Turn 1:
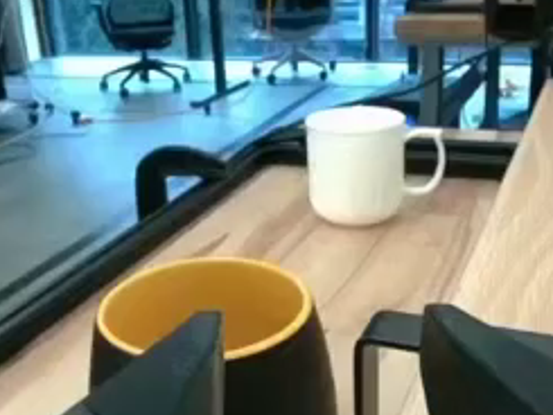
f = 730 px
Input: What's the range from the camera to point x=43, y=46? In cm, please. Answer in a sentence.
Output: From the viewpoint of this photo, point x=43, y=46 is 568 cm away.
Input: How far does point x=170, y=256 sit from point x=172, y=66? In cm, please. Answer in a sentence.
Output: Point x=172, y=66 and point x=170, y=256 sit about 490 cm from each other.
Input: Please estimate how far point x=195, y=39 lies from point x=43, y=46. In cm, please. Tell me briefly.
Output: Straight-line distance, point x=195, y=39 to point x=43, y=46: 130 cm.
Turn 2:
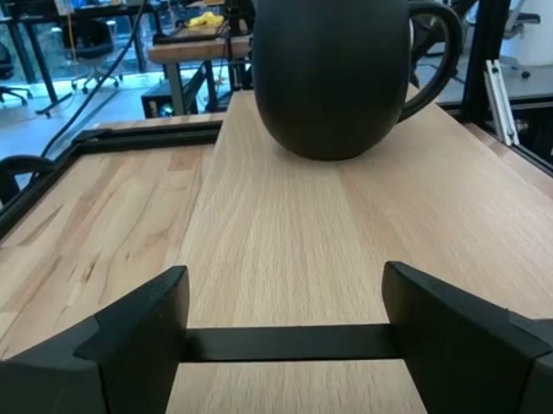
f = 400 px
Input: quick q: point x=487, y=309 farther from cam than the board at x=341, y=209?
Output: No.
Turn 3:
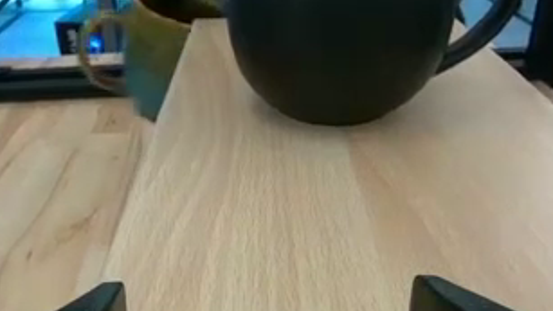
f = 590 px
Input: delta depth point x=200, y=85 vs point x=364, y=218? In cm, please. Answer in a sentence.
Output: In this image, point x=200, y=85 is behind point x=364, y=218 by roughly 12 cm.
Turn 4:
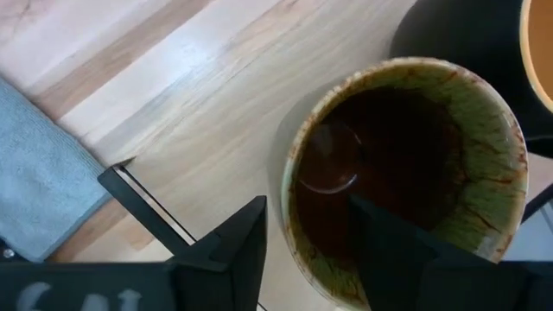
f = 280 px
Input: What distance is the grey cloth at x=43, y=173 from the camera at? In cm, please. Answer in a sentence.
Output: From the viewpoint of this photo, the grey cloth at x=43, y=173 is 30 cm away.
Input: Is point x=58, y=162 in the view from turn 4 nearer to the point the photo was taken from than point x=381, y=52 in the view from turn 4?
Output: No.
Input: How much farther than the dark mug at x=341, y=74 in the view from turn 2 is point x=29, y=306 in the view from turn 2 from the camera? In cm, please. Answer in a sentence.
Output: The depth gap between the dark mug at x=341, y=74 in the view from turn 2 and the farther point x=29, y=306 in the view from turn 2 is 14 cm.
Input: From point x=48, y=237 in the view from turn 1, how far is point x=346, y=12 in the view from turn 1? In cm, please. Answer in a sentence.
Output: The 3D distance between point x=48, y=237 in the view from turn 1 and point x=346, y=12 in the view from turn 1 comes to 278 cm.
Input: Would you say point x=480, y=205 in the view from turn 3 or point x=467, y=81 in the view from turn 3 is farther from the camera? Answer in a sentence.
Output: Comparing point x=480, y=205 in the view from turn 3 with point x=467, y=81 in the view from turn 3, the object at greater depth is point x=467, y=81 in the view from turn 3.
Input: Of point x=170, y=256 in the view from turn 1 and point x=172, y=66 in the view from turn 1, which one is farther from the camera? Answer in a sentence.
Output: Of point x=172, y=66 in the view from turn 1 and point x=170, y=256 in the view from turn 1, the more distant from the viewpoint is point x=172, y=66 in the view from turn 1.
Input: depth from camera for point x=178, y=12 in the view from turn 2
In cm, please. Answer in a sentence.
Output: The camera sees point x=178, y=12 in the view from turn 2 at a depth of 342 cm.
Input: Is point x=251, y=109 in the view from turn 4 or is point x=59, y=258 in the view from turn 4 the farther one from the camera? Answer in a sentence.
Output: Out of point x=251, y=109 in the view from turn 4 and point x=59, y=258 in the view from turn 4, the one further from the camera is point x=59, y=258 in the view from turn 4.
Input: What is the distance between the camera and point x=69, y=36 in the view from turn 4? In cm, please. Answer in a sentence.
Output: Point x=69, y=36 in the view from turn 4 lies at roughly 31 cm from the camera.
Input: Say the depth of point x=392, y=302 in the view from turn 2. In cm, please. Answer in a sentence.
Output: The camera depth at point x=392, y=302 in the view from turn 2 is 10 cm.
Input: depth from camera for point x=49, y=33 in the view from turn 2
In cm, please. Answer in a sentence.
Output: Looking through the camera, point x=49, y=33 in the view from turn 2 is about 412 cm away.
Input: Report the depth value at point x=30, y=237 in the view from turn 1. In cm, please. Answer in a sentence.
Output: The distance from the camera to point x=30, y=237 in the view from turn 1 is 296 cm.
